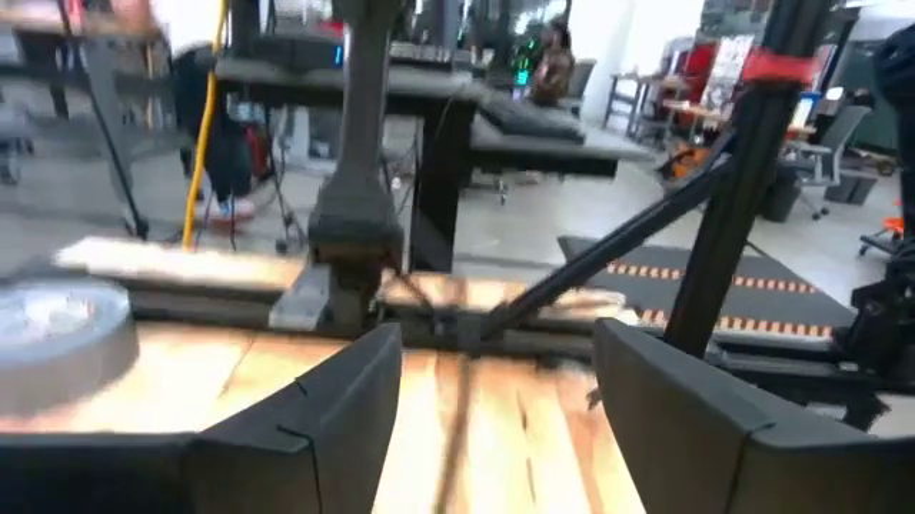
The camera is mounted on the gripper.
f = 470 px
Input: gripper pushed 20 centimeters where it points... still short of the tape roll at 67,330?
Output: Yes.
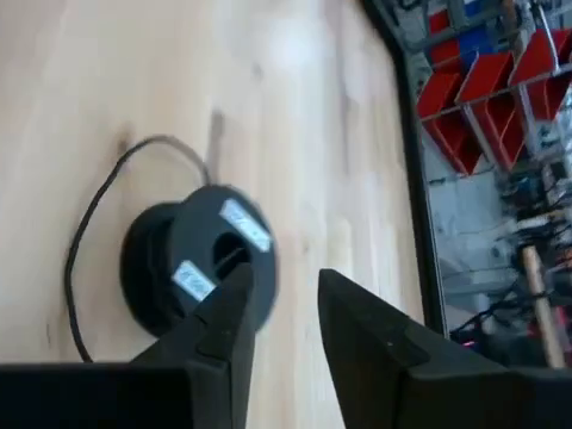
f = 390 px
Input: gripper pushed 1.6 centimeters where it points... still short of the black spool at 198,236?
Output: Yes.
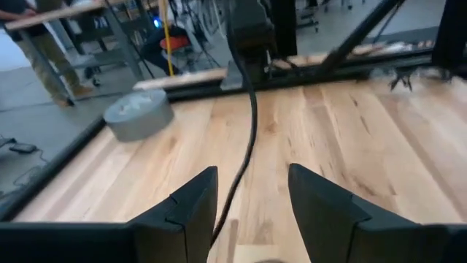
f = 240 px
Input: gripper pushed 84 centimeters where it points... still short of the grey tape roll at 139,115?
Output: No.
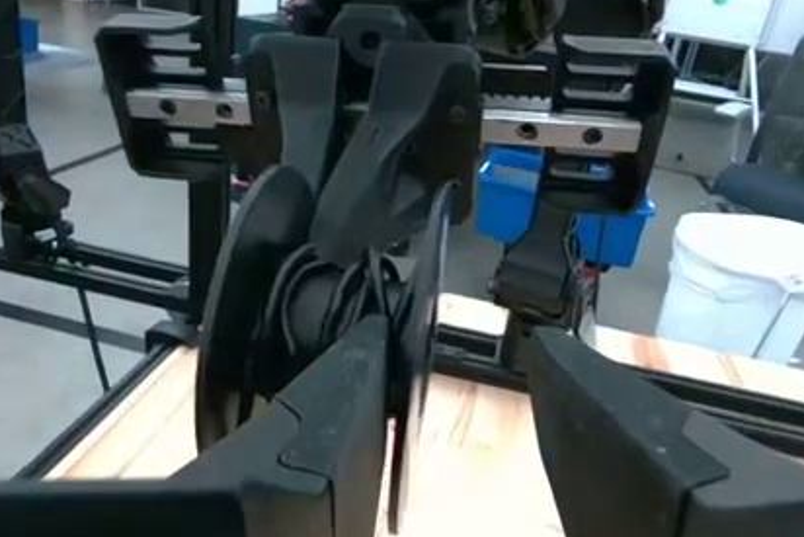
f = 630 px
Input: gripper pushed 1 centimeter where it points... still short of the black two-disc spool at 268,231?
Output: Yes.
